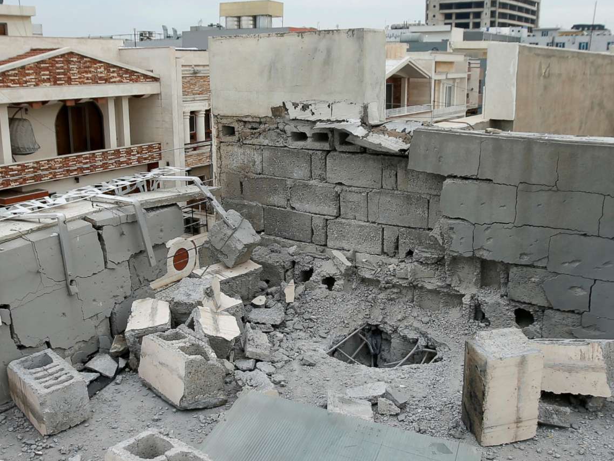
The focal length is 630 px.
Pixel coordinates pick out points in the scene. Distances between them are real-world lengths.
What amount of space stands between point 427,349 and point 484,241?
3.46ft

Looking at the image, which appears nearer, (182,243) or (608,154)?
(608,154)

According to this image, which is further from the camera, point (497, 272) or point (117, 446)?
point (497, 272)

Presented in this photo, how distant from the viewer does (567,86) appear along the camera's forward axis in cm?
985

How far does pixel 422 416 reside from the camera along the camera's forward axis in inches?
172

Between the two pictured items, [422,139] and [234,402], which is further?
[422,139]

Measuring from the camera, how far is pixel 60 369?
14.4 ft

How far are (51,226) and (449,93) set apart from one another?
1119 inches

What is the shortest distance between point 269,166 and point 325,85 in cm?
99

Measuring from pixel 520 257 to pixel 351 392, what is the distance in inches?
71.1

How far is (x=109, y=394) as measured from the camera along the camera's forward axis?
4.63 metres

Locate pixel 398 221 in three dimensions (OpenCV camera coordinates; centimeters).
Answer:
(83, -9, 575)

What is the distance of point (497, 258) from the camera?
5.27 meters

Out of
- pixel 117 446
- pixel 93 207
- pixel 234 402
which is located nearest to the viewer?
pixel 117 446

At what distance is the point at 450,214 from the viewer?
212 inches

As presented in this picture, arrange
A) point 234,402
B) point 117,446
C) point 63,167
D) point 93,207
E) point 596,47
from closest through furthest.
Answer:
1. point 117,446
2. point 234,402
3. point 93,207
4. point 63,167
5. point 596,47

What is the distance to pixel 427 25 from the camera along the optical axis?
51229 mm

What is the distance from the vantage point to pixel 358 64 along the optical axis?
600 centimetres

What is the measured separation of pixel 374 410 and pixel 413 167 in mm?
2123

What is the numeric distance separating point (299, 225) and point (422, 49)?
106 ft

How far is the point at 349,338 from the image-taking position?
18.8ft

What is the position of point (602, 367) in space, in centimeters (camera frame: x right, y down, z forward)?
(194, 89, 422)

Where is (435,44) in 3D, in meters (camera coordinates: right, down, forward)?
(7.47, -10.89, 36.71)
